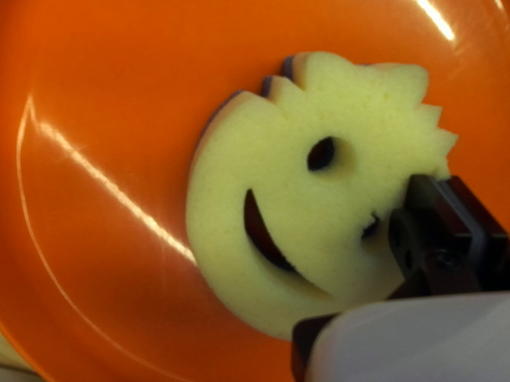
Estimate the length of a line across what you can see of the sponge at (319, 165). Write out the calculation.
True size ≈ 10.3 cm
Opposite edges: (249, 324), (365, 65)
Apparent size = √((365 - 249)² + (324 - 65)²) = 284 px
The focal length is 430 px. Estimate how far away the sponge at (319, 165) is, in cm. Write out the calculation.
Depth = focal length × true size / apparent size = 430 × 10.3 / 284 = 15.6 cm
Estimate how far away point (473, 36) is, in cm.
17.6
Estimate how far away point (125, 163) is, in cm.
17.4
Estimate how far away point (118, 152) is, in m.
0.172
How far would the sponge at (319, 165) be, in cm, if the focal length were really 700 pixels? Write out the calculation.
Depth = focal length × true size / apparent size = 700 × 10.3 / 284 = 25.4 cm
